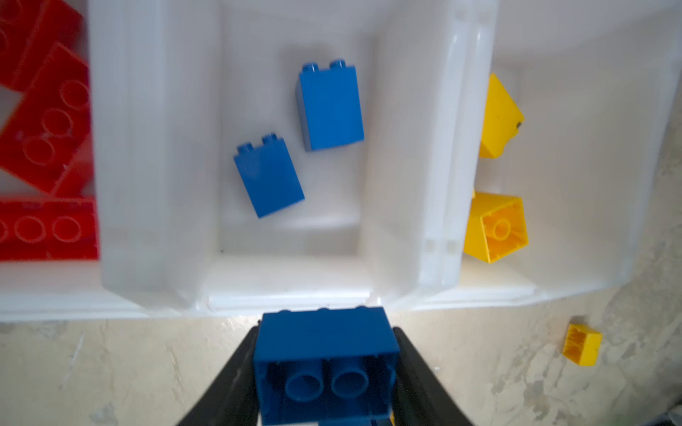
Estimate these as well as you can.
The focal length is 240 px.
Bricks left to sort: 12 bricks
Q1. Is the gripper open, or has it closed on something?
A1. The gripper is closed around a toy brick.

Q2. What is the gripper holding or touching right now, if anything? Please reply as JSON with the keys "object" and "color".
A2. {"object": "toy building brick", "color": "blue"}

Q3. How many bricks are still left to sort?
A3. 12 bricks

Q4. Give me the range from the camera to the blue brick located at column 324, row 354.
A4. about 0.076 metres

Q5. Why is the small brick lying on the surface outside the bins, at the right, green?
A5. That small brick isn't green; it is yellow.

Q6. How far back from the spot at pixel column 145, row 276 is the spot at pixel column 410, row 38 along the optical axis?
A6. about 0.033 metres

